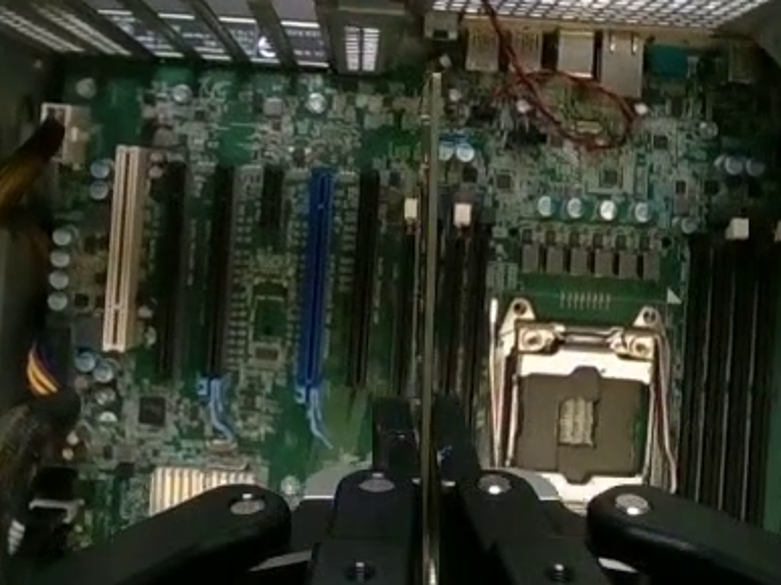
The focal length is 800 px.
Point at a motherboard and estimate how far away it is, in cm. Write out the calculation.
Position in the image: (264, 207)
Opposite edges: (46, 305), (689, 283)
Span in pixels = √((689 - 46)² + (305 - 283)²) = 643 px
True span ≈ 27.4 cm
Distance = focal length · true span / span in pixels = 800 · 27.4 / 643 = 34.1 cm
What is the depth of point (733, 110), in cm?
34.5
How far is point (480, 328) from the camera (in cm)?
33.7
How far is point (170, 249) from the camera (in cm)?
33.8
